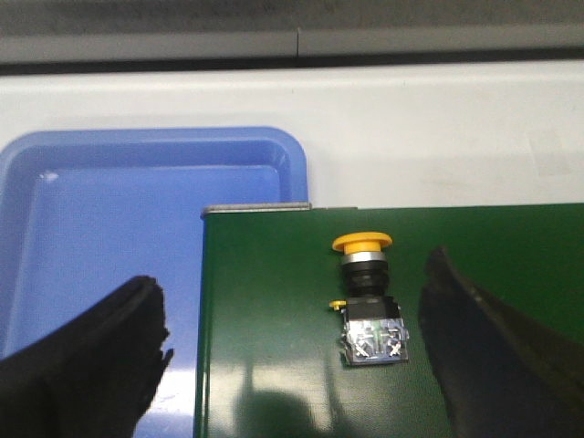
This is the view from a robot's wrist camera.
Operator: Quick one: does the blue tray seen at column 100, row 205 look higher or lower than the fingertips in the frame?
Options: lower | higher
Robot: higher
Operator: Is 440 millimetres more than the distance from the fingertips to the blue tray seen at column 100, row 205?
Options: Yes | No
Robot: Yes
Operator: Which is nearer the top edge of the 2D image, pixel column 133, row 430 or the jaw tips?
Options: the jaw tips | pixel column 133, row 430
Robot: the jaw tips
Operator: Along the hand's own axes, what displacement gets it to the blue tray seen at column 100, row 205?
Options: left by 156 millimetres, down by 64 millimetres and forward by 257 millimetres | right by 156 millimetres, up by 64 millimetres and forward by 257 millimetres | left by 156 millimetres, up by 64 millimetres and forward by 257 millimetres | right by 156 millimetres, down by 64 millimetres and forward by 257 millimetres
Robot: left by 156 millimetres, down by 64 millimetres and forward by 257 millimetres
